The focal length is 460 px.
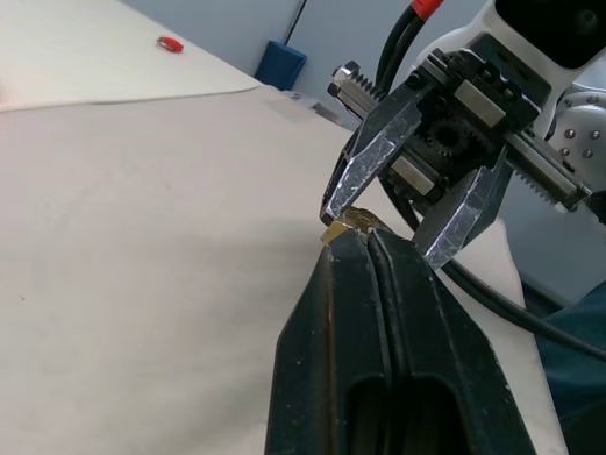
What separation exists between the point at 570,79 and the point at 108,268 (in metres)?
0.210

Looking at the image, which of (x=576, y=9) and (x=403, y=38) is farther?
(x=403, y=38)

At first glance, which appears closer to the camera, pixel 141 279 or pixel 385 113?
pixel 385 113

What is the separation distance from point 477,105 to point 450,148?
2.0cm

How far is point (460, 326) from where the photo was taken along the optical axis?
0.067 metres

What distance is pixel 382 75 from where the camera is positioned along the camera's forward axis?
7.64 inches

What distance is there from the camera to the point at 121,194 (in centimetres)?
28.1

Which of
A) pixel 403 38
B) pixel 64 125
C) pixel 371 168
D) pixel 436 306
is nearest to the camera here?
pixel 436 306

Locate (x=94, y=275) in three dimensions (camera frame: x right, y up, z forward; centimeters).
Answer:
(-9.5, -2.2, 21.4)

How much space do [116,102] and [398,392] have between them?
0.404m

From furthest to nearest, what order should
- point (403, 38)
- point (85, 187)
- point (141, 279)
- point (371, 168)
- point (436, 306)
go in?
point (85, 187)
point (141, 279)
point (403, 38)
point (371, 168)
point (436, 306)

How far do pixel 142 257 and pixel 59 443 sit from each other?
109 mm

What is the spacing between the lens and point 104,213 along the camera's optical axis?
25.7cm

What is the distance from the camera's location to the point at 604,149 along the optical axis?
234mm

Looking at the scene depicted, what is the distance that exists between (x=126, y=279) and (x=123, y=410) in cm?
7.4

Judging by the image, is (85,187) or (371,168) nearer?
(371,168)

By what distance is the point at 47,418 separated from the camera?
0.487 ft

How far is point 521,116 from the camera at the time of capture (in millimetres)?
150

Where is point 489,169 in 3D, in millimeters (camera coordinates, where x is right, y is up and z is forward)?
(65, 20, 156)

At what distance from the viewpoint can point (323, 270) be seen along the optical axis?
0.078 metres

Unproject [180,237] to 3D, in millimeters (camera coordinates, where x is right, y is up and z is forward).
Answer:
(-70, -6, 269)

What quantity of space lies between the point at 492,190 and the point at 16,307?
0.180m

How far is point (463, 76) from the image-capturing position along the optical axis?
0.154m
